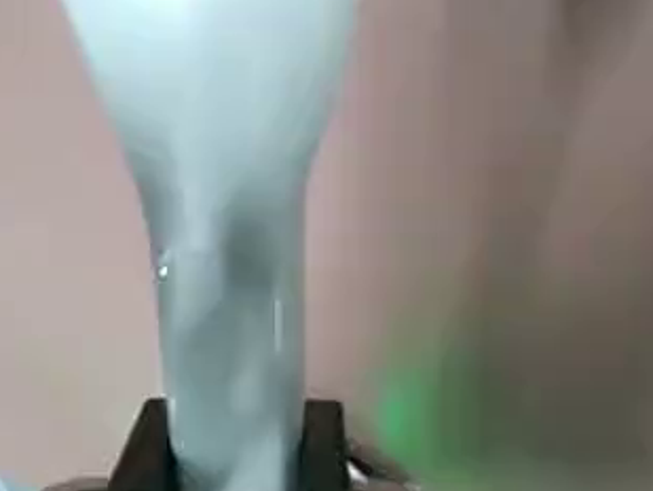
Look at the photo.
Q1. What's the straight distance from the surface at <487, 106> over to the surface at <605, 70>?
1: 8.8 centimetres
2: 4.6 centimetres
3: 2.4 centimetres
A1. 2

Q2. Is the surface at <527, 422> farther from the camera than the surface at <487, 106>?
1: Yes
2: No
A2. 1

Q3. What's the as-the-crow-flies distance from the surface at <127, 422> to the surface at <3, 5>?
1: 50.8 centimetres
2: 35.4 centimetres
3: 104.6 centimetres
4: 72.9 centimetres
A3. 2

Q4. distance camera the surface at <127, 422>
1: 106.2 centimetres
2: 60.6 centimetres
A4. 2

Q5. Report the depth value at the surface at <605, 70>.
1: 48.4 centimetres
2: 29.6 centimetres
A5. 2

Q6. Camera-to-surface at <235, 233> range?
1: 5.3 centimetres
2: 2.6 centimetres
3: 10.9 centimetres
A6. 3

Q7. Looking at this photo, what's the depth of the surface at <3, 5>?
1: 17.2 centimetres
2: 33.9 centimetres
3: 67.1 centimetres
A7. 2

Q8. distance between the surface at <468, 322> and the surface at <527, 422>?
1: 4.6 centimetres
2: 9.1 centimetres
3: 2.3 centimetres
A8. 2

